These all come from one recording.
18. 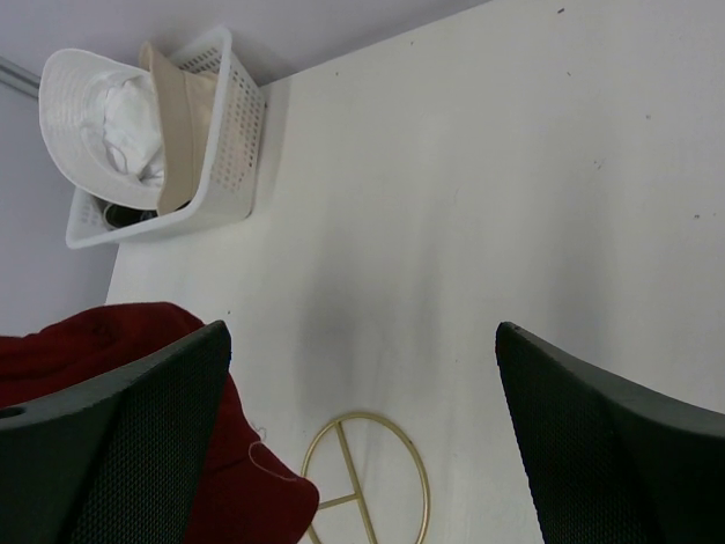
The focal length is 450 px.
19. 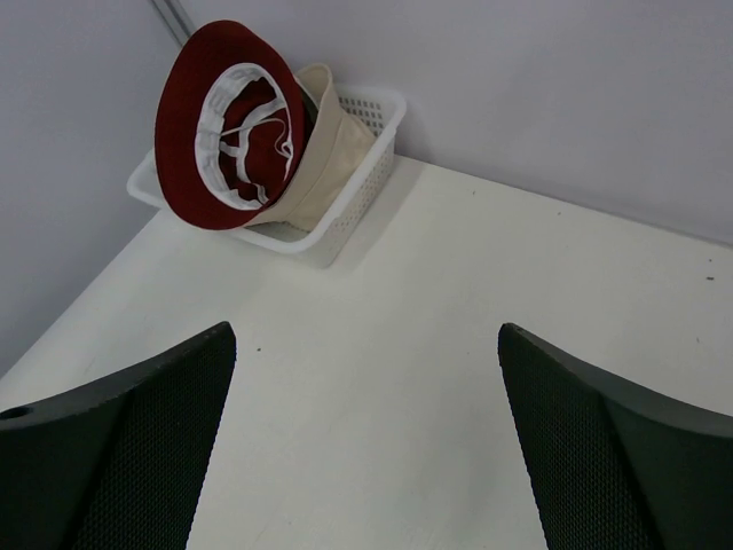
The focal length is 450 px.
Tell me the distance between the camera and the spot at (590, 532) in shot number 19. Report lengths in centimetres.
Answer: 8.8 cm
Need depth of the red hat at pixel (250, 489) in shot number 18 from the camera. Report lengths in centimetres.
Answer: 19.6 cm
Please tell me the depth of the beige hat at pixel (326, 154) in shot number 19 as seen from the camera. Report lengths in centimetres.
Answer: 53.2 cm
